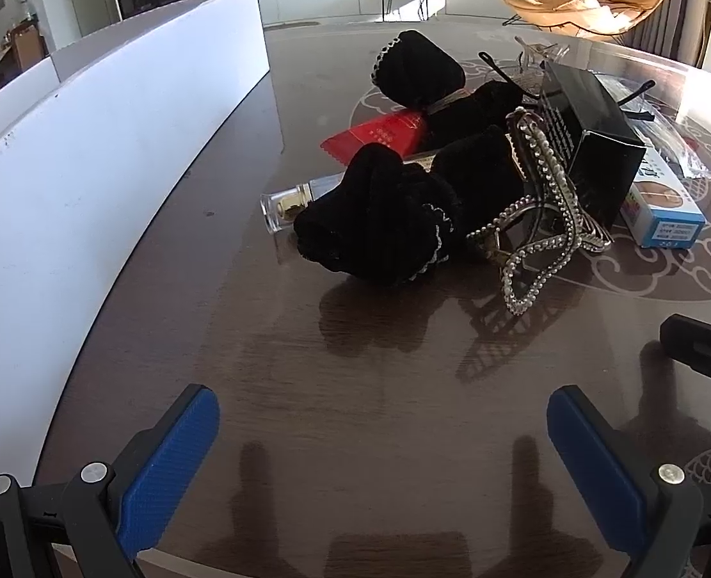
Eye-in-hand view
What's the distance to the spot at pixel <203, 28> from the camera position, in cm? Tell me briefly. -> It's 23.5 centimetres away.
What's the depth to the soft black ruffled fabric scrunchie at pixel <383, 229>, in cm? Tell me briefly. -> Around 14.1 centimetres.
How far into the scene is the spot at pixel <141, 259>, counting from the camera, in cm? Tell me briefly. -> Roughly 19.3 centimetres.
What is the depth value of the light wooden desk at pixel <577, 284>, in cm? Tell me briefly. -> I'd need a view that shows the light wooden desk, and this one doesn't.
